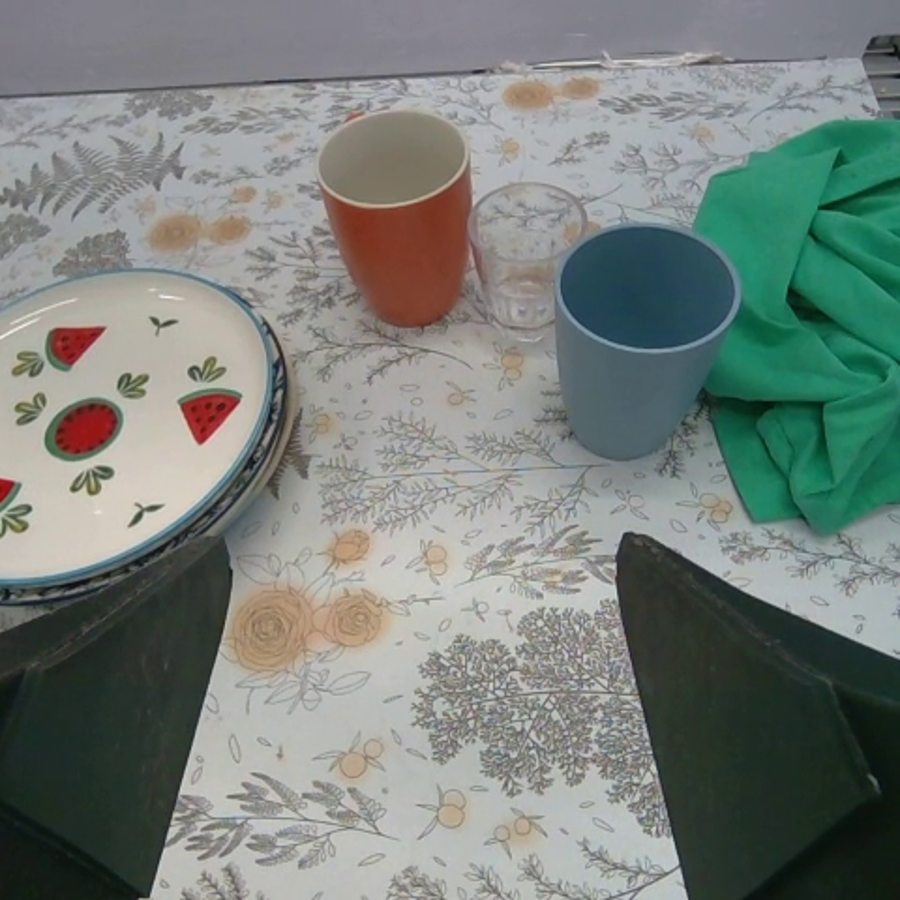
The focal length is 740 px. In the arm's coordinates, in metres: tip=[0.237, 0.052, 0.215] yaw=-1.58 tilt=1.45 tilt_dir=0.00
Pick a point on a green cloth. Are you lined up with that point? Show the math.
Green cloth: at (867, 383)
Spot straight below the gripper: (477, 757)
Gap right in the picture ≈ 0.179 m
Gap up in the picture ≈ 0.137 m
Picture right, in the arm's axes = (cos(yaw), sin(yaw)) = (cos(-1.58), sin(-1.58)) = (-0.009, -1.000)
Picture up, in the arm's axes = (-sin(yaw), cos(yaw)) = (1.000, -0.009)
Move = gap right * picture right + gap up * picture up = 0.179 * (-0.009, -1.000) + 0.137 * (1.000, -0.009) = (0.135, -0.180) m
Target = tip + move = (0.237, 0.052) + (0.135, -0.180) = (0.372, -0.128) m
Distance to move = sqrt(0.135^2 + (-0.180)^2) = 0.225 m
Lined up (within 0.02 m)? 0.225 >= 0.02, so no
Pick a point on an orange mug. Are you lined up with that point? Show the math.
Orange mug: at (396, 186)
Spot straight below the gripper: (477, 757)
Gap right in the picture ≈ -0.033 m
Gap up in the picture ≈ 0.299 m
Picture right, in the arm's axes = (cos(yaw), sin(yaw)) = (cos(-1.58), sin(-1.58)) = (-0.009, -1.000)
Picture up, in the arm's axes = (-sin(yaw), cos(yaw)) = (1.000, -0.009)
Move = gap right * picture right + gap up * picture up = -0.033 * (-0.009, -1.000) + 0.299 * (1.000, -0.009) = (0.299, 0.030) m
Target = tip + move = (0.237, 0.052) + (0.299, 0.030) = (0.536, 0.082) m
Distance to move = sqrt(0.299^2 + 0.030^2) = 0.301 m
Lined up (within 0.02 m)? 0.301 >= 0.02, so no
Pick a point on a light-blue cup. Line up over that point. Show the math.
Light-blue cup: at (645, 291)
Spot straight below the gripper: (477, 757)
Gap right in the picture ≈ 0.092 m
Gap up in the picture ≈ 0.197 m
Picture right, in the arm's axes = (cos(yaw), sin(yaw)) = (cos(-1.58), sin(-1.58)) = (-0.009, -1.000)
Picture up, in the arm's axes = (-sin(yaw), cos(yaw)) = (1.000, -0.009)
Move = gap right * picture right + gap up * picture up = 0.092 * (-0.009, -1.000) + 0.197 * (1.000, -0.009) = (0.196, -0.094) m
Target = tip + move = (0.237, 0.052) + (0.196, -0.094) = (0.433, -0.042) m
Distance to move = sqrt(0.196^2 + (-0.094)^2) = 0.217 m
Lined up before moving (within 0.02 m)? 0.217 >= 0.02, so no
